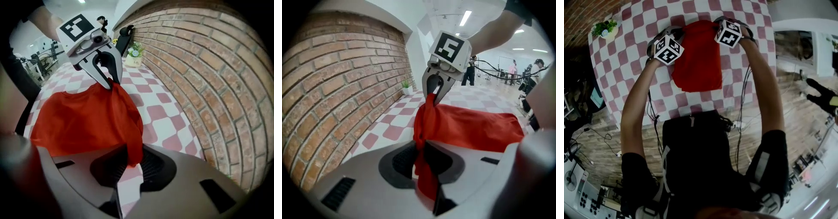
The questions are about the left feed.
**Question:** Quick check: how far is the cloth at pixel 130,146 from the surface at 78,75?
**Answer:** 0.455 m

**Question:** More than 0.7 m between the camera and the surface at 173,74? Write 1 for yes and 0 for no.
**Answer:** 0

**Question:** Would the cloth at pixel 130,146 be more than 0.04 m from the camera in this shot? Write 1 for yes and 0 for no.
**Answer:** 1

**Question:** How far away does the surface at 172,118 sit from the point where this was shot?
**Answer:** 0.253 m

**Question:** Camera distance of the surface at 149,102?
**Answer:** 0.271 m

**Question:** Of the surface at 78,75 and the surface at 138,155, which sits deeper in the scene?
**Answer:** the surface at 78,75

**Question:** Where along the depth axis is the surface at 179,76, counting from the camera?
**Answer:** 0.283 m

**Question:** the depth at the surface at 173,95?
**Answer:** 0.346 m

